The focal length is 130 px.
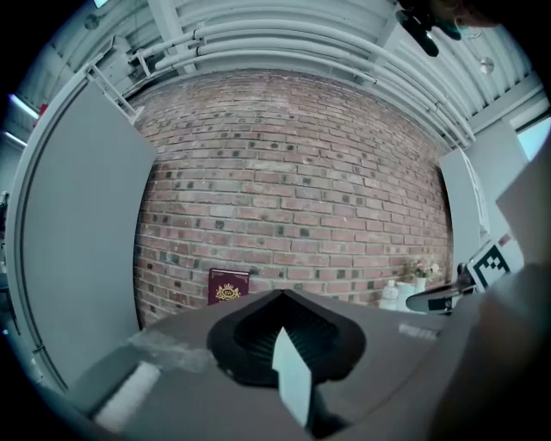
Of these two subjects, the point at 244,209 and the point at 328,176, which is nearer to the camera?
the point at 244,209

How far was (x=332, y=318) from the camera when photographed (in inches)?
2.25

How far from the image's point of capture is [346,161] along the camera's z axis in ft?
1.945

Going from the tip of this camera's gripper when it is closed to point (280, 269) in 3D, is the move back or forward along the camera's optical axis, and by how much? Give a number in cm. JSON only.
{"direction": "forward", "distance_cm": 39.5}

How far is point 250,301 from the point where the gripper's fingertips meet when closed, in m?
0.040

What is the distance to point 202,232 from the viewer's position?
1.656 feet

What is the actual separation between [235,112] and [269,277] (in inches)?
35.51

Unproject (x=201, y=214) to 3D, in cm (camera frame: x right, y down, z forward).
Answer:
(-33.7, -3.9, 51.6)

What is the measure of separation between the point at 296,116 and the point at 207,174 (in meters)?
0.583

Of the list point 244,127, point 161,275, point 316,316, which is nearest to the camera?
point 316,316

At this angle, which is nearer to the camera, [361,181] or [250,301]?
[250,301]

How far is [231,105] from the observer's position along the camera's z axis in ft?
2.004

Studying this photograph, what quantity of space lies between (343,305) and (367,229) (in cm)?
61.1

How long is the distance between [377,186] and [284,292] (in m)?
0.763

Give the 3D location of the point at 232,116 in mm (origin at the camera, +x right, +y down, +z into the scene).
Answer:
(-265, -609, 596)

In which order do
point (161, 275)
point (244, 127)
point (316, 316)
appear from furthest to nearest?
point (244, 127), point (161, 275), point (316, 316)

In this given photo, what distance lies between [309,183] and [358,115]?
0.713 metres

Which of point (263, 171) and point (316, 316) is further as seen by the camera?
point (263, 171)

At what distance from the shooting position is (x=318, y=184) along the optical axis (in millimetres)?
564

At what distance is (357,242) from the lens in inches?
21.18

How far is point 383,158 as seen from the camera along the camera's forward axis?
0.619 m

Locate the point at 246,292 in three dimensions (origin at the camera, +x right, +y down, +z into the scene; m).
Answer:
(-0.117, 0.257, 0.439)

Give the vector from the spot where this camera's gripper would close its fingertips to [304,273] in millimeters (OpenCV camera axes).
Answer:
(99, 155, 397)

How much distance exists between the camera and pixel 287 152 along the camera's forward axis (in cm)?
57.8

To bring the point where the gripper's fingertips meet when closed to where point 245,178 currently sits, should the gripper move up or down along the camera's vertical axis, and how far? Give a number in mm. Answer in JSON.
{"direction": "up", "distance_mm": 250}

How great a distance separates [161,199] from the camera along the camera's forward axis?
511 millimetres

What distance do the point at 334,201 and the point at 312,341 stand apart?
571 millimetres
